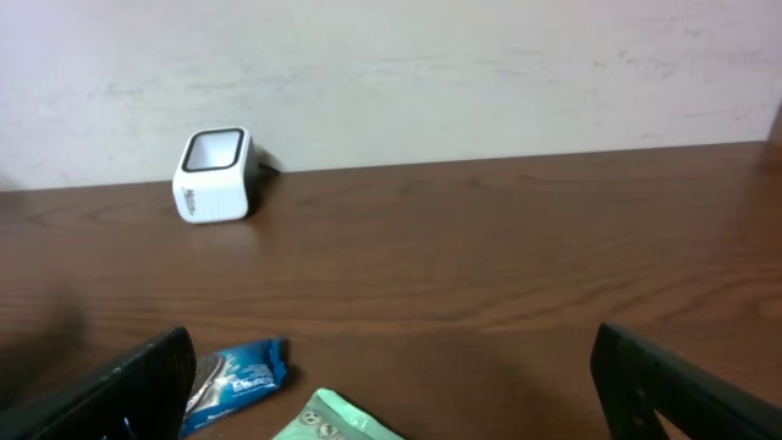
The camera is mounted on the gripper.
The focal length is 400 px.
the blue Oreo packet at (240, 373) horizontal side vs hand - left
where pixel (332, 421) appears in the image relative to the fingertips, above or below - below
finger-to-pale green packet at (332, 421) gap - 7.1 in
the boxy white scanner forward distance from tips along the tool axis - 15.2 in
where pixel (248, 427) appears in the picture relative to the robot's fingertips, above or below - below
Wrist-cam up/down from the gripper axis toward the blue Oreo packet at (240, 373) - down
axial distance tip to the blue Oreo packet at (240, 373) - 5.0 in
